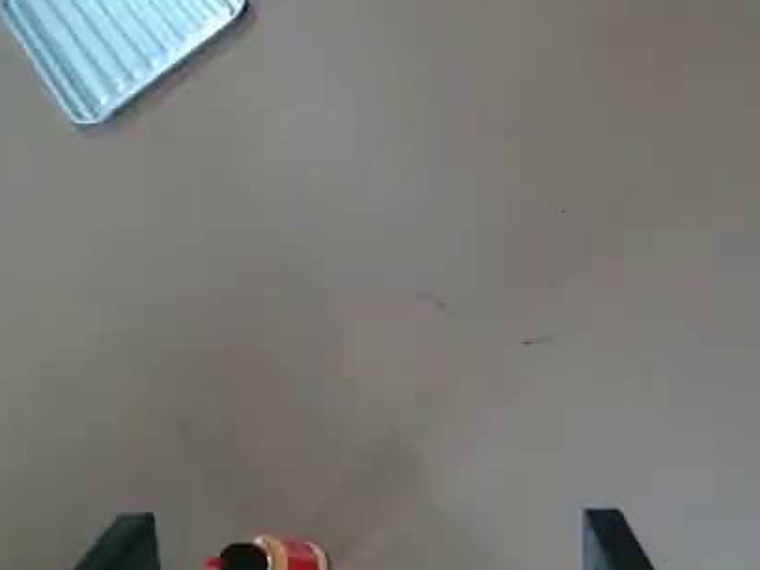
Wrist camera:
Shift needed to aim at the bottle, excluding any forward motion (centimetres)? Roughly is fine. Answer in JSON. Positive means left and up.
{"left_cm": 7, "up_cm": -14}
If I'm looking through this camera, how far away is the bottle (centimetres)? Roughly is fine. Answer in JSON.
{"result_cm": 39}
